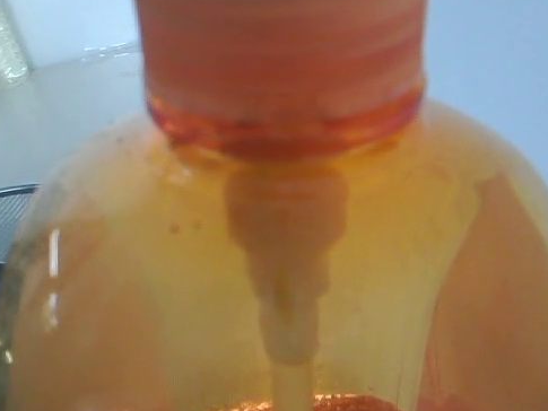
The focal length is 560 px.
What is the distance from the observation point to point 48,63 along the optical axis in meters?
0.833

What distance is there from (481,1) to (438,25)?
0.066 m

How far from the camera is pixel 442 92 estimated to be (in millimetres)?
433

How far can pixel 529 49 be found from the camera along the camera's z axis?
0.308 meters

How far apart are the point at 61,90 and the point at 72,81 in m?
0.029

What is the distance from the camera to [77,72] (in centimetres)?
77.5

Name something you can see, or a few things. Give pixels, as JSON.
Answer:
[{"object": "collar", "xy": [275, 35]}]

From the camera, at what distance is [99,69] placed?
2.534ft

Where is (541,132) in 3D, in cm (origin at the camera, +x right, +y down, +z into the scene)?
(15.5, -4.2, 31.8)

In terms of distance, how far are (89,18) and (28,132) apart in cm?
26.4

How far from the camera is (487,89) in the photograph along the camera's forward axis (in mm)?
367

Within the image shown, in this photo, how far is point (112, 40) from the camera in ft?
2.715

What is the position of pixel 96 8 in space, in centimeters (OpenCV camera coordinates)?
(-25.3, -28.2, 80.1)

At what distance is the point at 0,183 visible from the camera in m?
0.531

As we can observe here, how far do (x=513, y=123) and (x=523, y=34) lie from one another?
6.0 centimetres
